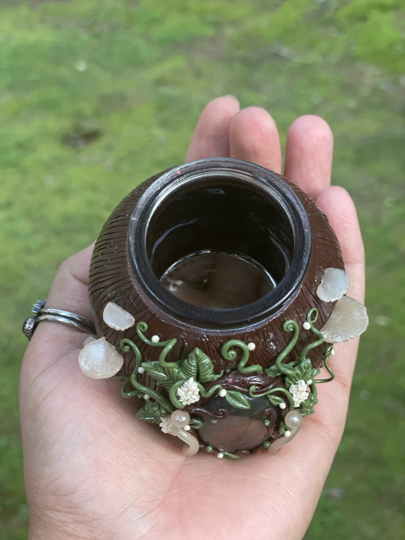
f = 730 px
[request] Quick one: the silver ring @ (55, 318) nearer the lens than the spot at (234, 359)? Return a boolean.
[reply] False
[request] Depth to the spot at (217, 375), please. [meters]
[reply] Around 0.172 m.
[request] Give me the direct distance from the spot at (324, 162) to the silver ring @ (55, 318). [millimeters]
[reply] Around 106 mm.
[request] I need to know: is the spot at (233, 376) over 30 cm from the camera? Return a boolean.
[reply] False
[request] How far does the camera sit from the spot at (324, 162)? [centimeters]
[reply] Around 25.3 cm.
